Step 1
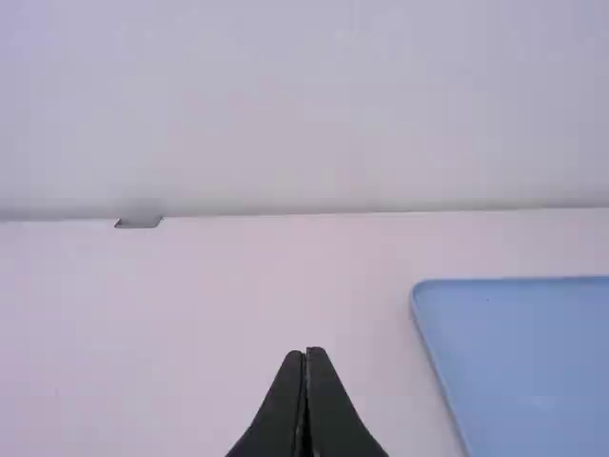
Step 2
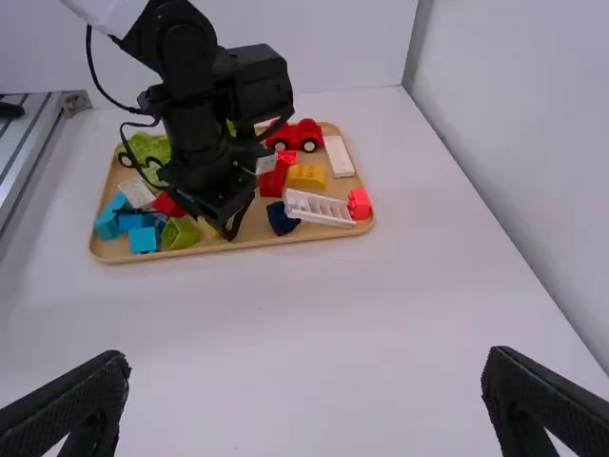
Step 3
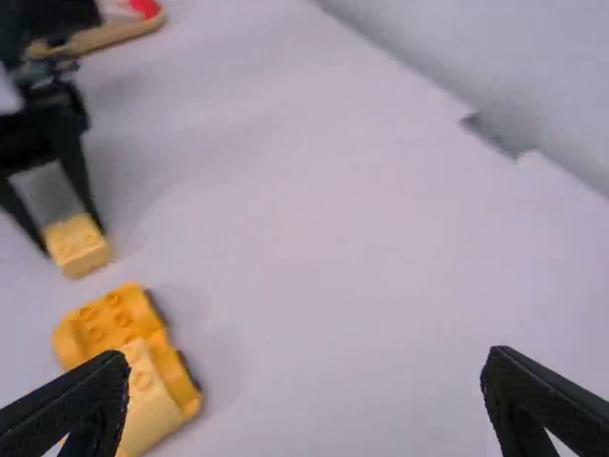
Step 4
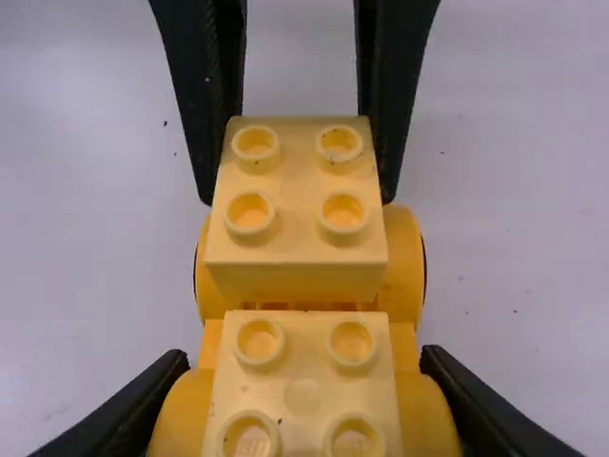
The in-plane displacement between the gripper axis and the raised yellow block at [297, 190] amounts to 2 mm to the left and 49 mm up.
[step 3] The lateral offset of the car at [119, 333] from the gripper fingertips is 109 mm to the left.
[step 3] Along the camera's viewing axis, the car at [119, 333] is 215 mm out.
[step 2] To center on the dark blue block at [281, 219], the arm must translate left.
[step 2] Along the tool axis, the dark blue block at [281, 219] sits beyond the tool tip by 367 mm.
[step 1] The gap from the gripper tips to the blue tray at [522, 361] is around 313 mm.
